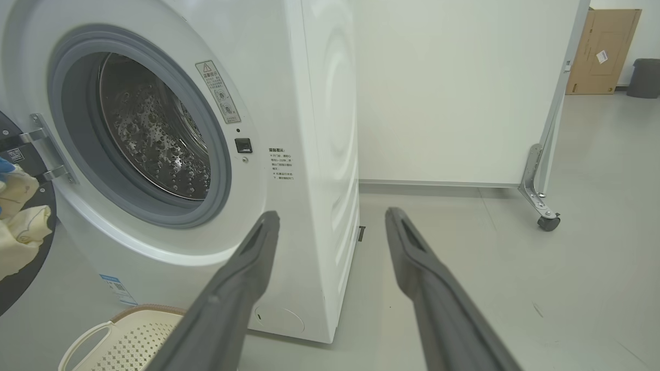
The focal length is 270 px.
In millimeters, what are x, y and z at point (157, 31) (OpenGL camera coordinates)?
(-217, 194, -325)

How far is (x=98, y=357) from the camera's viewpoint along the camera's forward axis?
0.495 metres

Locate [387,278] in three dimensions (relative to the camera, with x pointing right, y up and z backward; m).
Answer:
(0.154, -0.249, -0.720)

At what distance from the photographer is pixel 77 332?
0.653m

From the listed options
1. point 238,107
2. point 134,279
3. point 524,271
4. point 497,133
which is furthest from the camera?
point 497,133

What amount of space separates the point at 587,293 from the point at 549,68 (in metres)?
0.606

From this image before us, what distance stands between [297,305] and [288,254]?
133 millimetres

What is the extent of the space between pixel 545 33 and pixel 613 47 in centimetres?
178.1

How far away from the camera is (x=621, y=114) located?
147.9 centimetres

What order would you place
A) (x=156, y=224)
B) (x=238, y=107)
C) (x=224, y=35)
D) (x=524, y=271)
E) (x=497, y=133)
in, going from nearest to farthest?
(x=224, y=35) → (x=238, y=107) → (x=156, y=224) → (x=524, y=271) → (x=497, y=133)

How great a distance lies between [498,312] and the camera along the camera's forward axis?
61.4 cm

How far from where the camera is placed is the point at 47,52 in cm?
37.3

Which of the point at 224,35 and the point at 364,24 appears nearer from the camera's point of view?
the point at 224,35

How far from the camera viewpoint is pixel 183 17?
0.295 m

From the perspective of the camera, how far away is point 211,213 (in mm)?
465

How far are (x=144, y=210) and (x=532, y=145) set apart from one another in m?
1.081

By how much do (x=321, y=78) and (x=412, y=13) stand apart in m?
0.506

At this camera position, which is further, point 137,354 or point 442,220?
point 442,220

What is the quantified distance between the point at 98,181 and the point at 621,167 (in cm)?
175.3

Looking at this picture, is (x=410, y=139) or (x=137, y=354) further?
(x=410, y=139)

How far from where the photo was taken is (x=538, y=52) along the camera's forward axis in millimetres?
698

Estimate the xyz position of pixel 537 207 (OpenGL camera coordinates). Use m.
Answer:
(0.665, -0.072, -0.832)

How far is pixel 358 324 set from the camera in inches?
24.14
